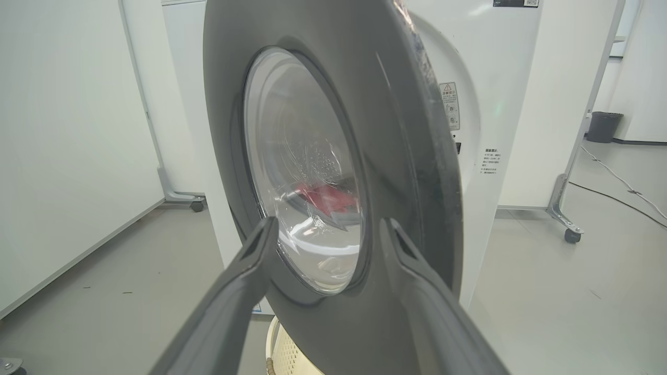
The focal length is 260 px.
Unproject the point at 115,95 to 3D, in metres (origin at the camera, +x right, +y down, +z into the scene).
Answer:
(-0.832, -0.400, 0.948)

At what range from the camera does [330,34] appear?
5.01 inches

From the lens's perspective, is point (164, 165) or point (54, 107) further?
point (164, 165)

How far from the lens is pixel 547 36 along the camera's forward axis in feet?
2.635

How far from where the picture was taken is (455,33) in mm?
364

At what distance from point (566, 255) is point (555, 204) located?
0.271 metres

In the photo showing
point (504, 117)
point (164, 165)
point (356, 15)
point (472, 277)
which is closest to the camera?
point (356, 15)

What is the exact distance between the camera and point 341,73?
0.426 feet

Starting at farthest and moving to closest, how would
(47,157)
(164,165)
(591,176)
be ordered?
1. (591,176)
2. (164,165)
3. (47,157)

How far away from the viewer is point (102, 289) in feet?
2.587

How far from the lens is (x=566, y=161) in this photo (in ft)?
3.218

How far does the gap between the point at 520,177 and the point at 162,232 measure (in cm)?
154.2

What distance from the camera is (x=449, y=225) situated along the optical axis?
4.28 inches

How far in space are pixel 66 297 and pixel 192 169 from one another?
666 millimetres

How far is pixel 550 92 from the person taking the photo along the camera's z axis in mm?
880

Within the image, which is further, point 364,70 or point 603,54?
point 603,54

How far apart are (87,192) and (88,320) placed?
44.6 centimetres

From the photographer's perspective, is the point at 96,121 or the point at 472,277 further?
the point at 96,121

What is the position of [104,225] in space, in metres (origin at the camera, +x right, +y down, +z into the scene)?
(-0.854, 0.097, 0.929)

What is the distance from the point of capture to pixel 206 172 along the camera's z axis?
52.0cm

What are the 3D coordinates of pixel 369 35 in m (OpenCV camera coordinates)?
(0.016, -0.070, 0.108)

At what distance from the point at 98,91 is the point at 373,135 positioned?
1.198 metres

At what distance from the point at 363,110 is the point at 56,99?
110.4cm
